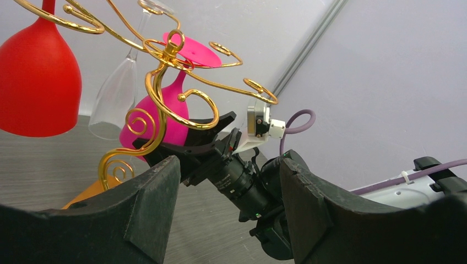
- the gold rack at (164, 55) left-right relation to gripper: left
